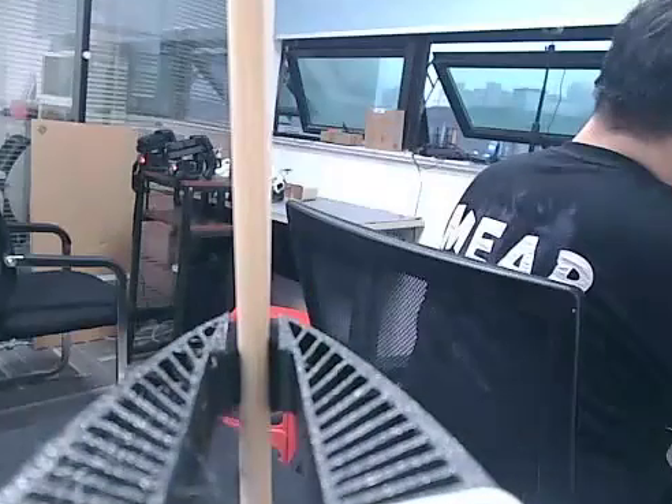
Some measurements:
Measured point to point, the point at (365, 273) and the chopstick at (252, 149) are 61.2 centimeters apart.
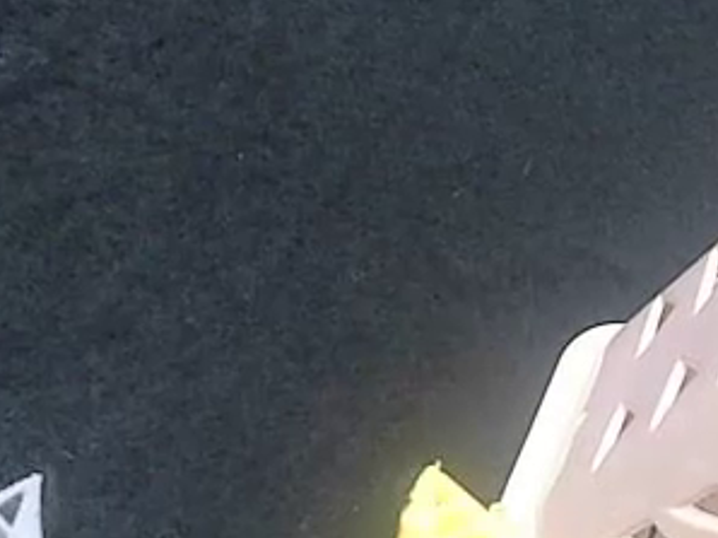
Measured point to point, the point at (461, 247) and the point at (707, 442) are 9.0 centimeters apart.
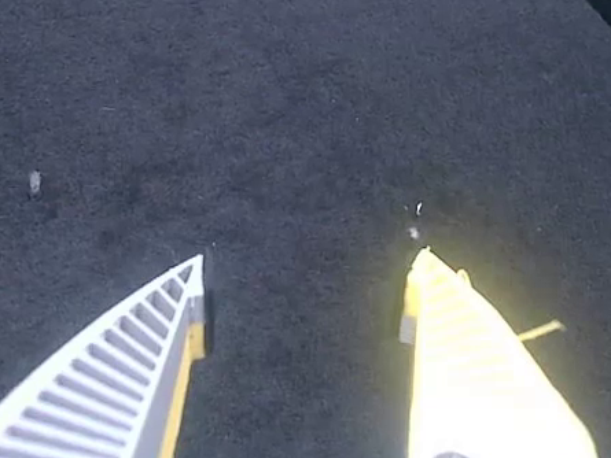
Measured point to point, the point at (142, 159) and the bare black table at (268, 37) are 9.6 centimeters apart.
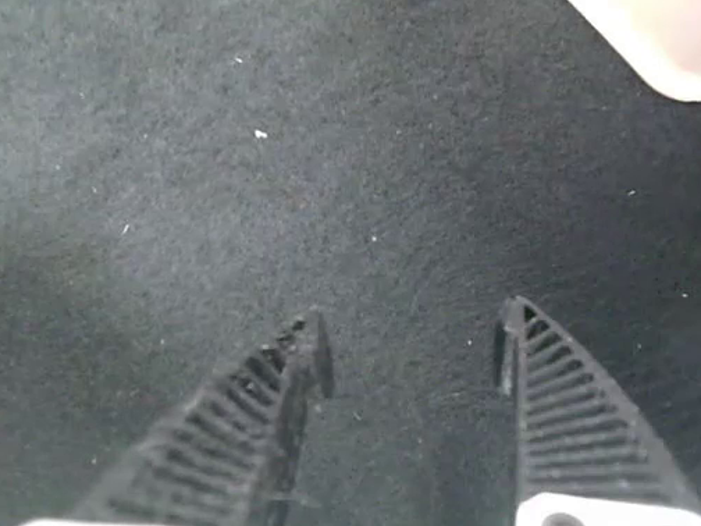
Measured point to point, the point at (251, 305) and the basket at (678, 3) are 13.4 centimeters apart.
